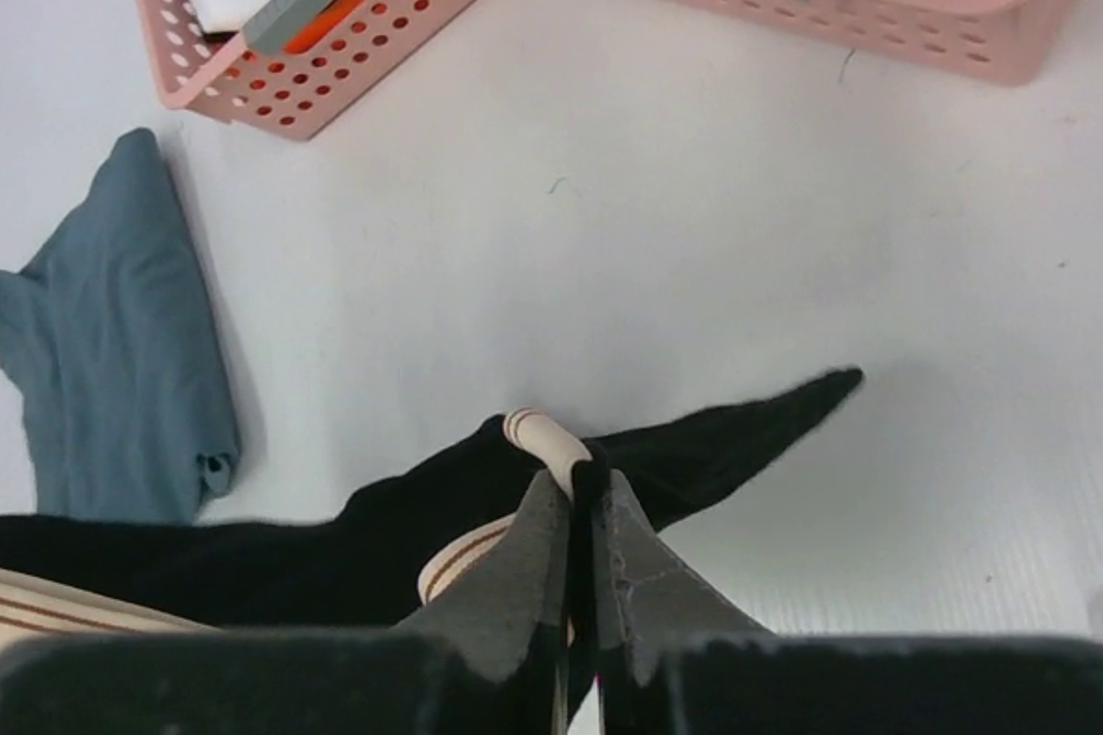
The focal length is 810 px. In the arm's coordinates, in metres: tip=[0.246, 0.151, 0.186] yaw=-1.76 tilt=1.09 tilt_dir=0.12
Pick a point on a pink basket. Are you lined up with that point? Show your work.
Pink basket: pixel (278, 92)
Where the gripper would land if lowered vertically: (824, 486)
Error right in the image ≈ -0.266 m
Error up in the image ≈ 0.208 m
Image right, in the arm's axes = (cos(yaw), sin(yaw)) = (cos(-1.76), sin(-1.76)) = (-0.188, -0.982)
Image up, in the arm's axes = (-sin(yaw), cos(yaw)) = (0.982, -0.188)
Move = error right × image right + error up × image up = -0.266 × (-0.188, -0.982) + 0.208 × (0.982, -0.188) = (0.254, 0.222) m
New position = tip + move = (0.246, 0.151) + (0.254, 0.222) = (0.500, 0.373) m
Distance to move = √(0.254² + 0.222²) = 0.337 m
Lined up (within 0.02 m)? 0.337 ≥ 0.02, so no
